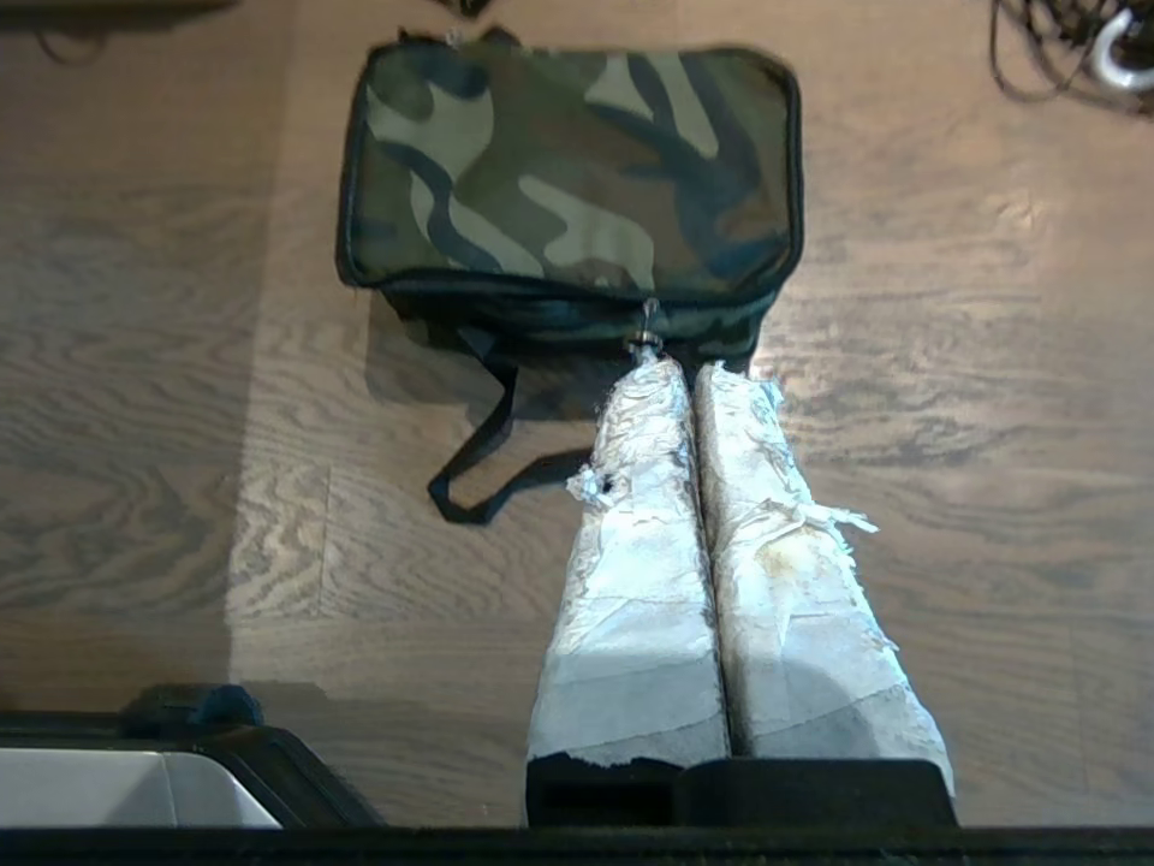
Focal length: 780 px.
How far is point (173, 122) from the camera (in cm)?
73.7
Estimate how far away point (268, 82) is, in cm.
74.2
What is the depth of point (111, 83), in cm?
74.7
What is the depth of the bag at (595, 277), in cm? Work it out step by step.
Actual size ≈ 29.8 cm
Opposite edges: (341, 277), (787, 277)
Size in the image = 787 − 341 = 446 px
Distance from the camera = focal length × actual size ÷ size in the image = 780 × 29.8 ÷ 446 = 52.1 cm
